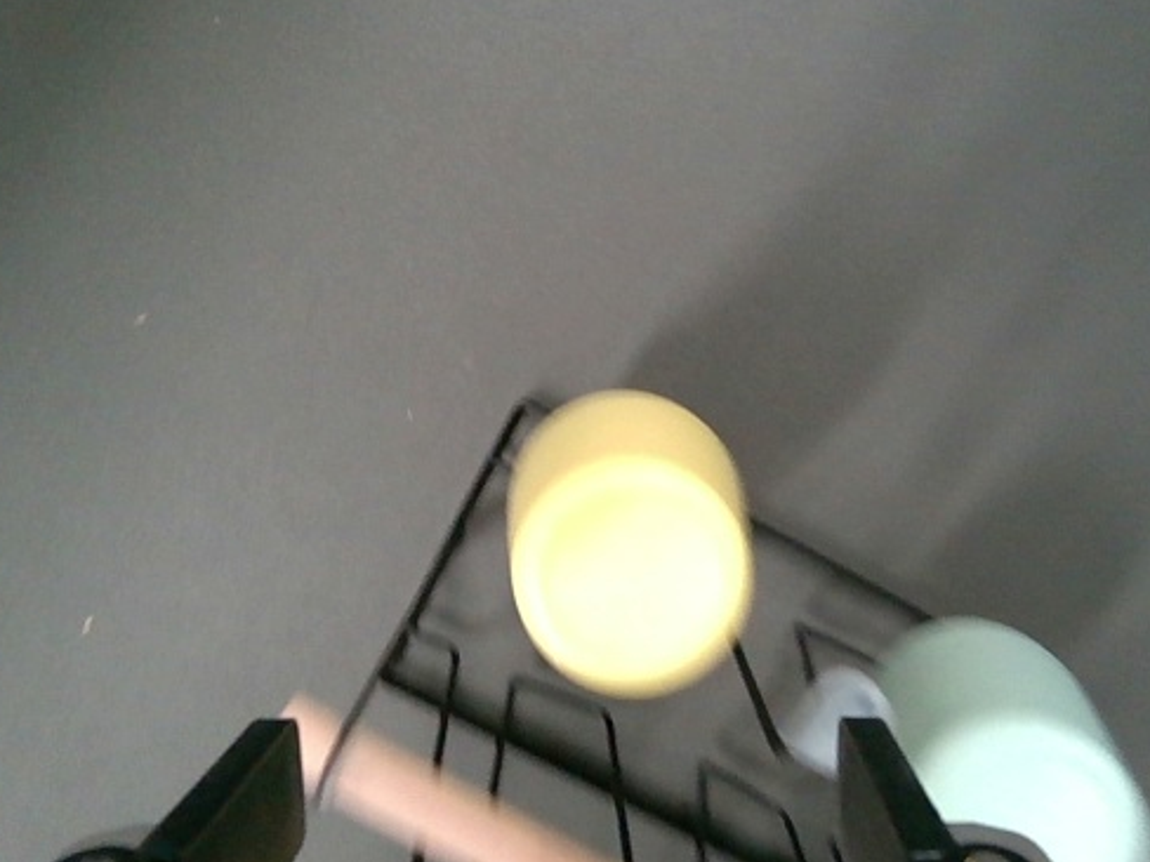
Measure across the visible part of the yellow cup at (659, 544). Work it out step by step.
Actual size ≈ 5.7 cm
Endpoints: (510, 544), (750, 544)
Size in pixels = 750 - 510 = 240 px
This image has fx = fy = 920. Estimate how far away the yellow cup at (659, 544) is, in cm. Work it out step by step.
Distance from the camera = focal length · actual size / size in pixels = 920 · 5.7 / 240 = 21.9 cm
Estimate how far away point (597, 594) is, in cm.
21.6
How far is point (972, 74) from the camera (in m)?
0.346
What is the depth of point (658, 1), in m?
0.340
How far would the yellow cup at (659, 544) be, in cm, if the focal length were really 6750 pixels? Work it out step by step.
Distance from the camera = focal length · actual size / size in pixels = 6750 · 5.7 / 240 = 160.3 cm
